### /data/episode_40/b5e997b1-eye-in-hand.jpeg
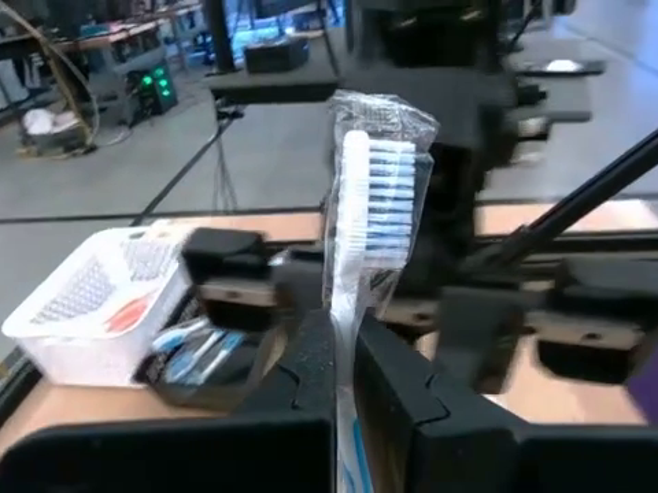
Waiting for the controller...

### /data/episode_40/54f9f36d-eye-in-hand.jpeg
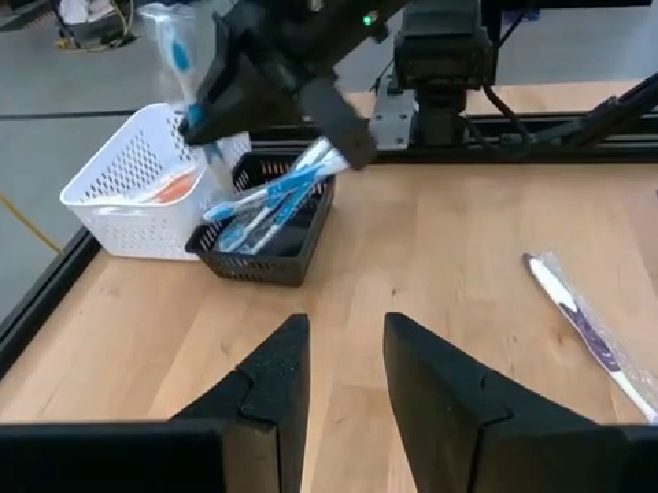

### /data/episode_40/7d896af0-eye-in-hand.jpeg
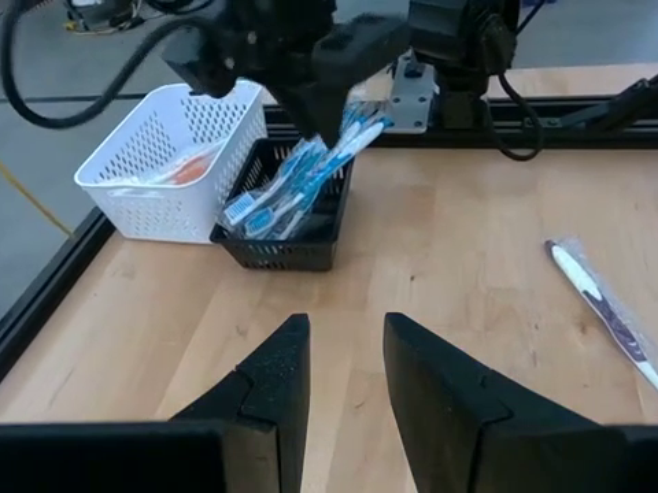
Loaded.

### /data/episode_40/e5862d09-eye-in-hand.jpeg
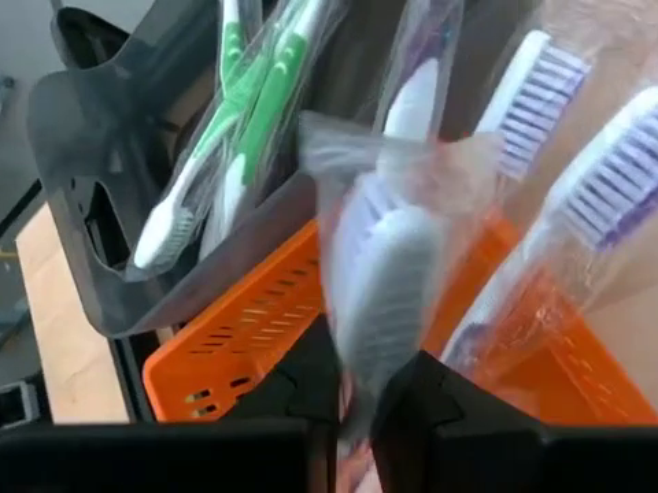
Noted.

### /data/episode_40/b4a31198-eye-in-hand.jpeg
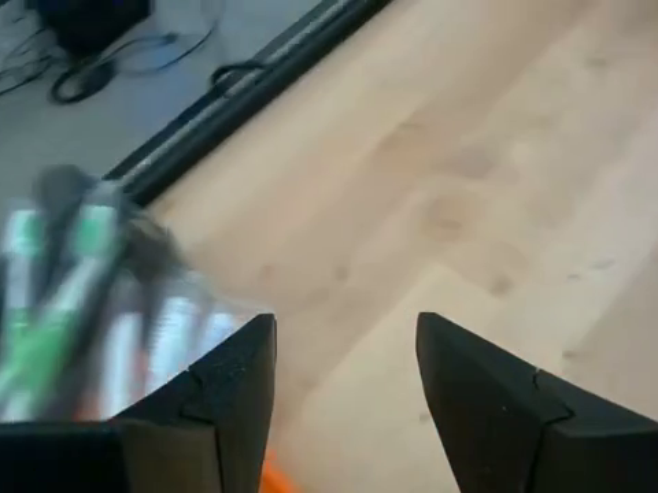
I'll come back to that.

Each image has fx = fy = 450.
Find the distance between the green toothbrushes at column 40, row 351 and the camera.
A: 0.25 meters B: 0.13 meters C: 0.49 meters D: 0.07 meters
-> A: 0.25 meters
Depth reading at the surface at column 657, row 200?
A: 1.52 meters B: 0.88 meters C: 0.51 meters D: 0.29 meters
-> D: 0.29 meters
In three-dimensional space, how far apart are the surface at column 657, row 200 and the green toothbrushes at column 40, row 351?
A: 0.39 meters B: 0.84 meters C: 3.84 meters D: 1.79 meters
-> A: 0.39 meters
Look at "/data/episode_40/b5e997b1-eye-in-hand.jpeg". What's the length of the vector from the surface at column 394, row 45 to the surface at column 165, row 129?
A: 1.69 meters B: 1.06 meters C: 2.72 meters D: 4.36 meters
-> D: 4.36 meters
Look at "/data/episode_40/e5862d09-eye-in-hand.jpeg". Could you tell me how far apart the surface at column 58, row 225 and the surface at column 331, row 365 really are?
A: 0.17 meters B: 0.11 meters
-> A: 0.17 meters
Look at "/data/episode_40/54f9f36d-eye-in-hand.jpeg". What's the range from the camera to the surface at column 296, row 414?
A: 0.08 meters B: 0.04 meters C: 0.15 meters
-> A: 0.08 meters
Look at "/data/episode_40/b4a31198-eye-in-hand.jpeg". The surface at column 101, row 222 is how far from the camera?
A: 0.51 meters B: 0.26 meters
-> B: 0.26 meters
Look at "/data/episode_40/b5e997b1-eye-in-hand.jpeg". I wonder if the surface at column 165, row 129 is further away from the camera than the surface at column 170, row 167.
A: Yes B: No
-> A: Yes
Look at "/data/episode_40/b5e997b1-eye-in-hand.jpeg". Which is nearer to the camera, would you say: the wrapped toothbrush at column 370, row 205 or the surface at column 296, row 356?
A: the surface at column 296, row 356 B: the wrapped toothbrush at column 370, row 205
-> A: the surface at column 296, row 356
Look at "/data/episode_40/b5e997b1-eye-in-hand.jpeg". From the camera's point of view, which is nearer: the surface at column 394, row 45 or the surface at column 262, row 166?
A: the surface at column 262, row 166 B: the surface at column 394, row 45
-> B: the surface at column 394, row 45
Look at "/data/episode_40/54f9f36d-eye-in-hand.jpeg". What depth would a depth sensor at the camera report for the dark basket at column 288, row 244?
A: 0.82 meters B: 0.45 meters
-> B: 0.45 meters
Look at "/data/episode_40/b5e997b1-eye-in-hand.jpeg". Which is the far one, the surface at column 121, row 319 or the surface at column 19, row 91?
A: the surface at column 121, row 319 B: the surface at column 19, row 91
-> B: the surface at column 19, row 91
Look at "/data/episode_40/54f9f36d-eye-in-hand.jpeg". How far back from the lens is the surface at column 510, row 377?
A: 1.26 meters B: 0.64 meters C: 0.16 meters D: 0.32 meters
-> D: 0.32 meters
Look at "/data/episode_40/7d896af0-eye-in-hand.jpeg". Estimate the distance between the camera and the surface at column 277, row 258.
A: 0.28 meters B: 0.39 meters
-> B: 0.39 meters
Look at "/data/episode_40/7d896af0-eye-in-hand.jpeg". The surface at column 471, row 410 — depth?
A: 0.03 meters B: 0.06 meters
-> B: 0.06 meters
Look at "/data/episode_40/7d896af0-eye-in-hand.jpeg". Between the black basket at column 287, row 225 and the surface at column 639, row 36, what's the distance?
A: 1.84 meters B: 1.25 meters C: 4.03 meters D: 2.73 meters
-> D: 2.73 meters
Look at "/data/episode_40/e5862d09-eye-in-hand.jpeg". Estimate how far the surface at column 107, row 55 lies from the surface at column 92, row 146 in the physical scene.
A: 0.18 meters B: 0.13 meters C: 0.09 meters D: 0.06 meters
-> C: 0.09 meters
